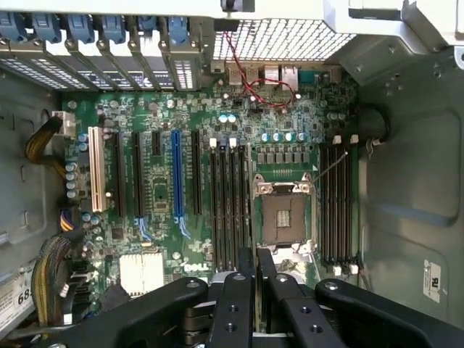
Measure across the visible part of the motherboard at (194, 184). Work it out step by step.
Real size ≈ 31.9 cm
Edges: (67, 192), (356, 175)
Size in pixels = √((356 − 67)² + (192 − 175)²) = 289 px
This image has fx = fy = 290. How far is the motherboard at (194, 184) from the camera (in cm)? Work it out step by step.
Depth = focal length × real size / size in pixels = 290 × 31.9 / 289 = 32.0 cm
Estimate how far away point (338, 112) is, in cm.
32.9
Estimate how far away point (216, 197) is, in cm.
31.5
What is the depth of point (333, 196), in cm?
33.2
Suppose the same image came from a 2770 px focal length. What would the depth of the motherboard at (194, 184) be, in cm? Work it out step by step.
Depth = focal length × real size / size in pixels = 2770 × 31.9 / 289 = 305.8 cm
